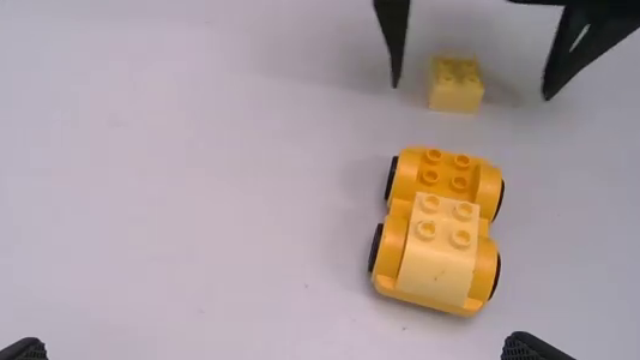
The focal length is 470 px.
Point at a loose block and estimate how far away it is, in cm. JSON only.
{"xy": [454, 87], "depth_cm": 30.9}
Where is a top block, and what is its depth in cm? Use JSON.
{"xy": [439, 261], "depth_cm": 21.6}
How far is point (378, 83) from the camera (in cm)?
34.1
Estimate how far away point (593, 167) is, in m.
0.289
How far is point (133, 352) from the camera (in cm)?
23.6
